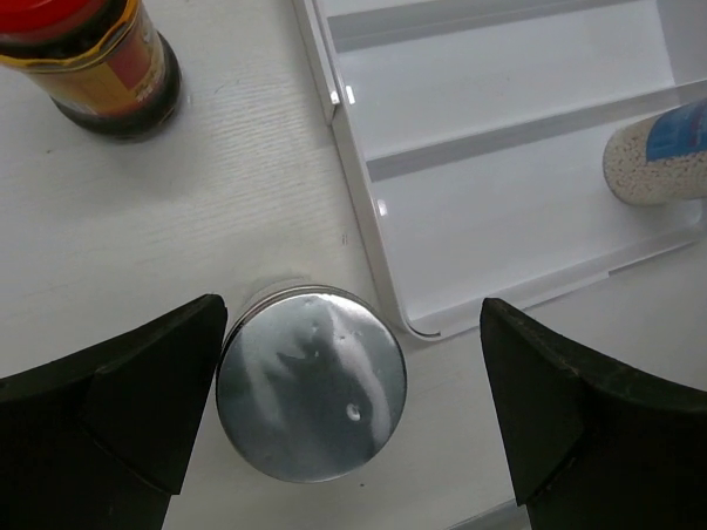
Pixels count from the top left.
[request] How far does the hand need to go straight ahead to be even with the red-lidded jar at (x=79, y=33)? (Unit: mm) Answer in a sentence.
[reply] The forward distance from the fingertips along the gripper's pointing direction to the red-lidded jar at (x=79, y=33) is 67 millimeters.
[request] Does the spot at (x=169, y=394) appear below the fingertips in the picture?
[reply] Yes.
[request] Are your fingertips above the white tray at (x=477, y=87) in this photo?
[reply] No.
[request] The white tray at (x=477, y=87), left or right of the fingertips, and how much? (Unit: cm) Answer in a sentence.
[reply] The left/right displacement of the white tray at (x=477, y=87) relative to the tool tip is 7.7 centimeters right.
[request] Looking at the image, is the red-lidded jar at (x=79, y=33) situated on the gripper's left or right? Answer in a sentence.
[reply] From the hand's current position, the red-lidded jar at (x=79, y=33) is to the left.
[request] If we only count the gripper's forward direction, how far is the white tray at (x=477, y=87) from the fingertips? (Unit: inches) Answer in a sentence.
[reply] Measured along the approach axis, the fingertips are short of the white tray at (x=477, y=87) by 7.7 inches.
